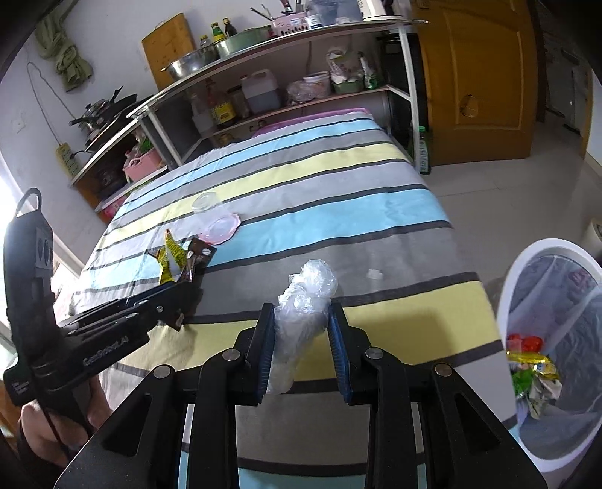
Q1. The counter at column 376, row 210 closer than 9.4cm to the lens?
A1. No

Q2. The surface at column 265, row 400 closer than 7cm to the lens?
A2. No

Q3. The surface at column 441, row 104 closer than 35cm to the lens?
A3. No

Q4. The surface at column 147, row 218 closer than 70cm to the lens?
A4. Yes

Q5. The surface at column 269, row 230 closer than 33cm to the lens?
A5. Yes

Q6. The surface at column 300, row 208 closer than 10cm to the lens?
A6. No

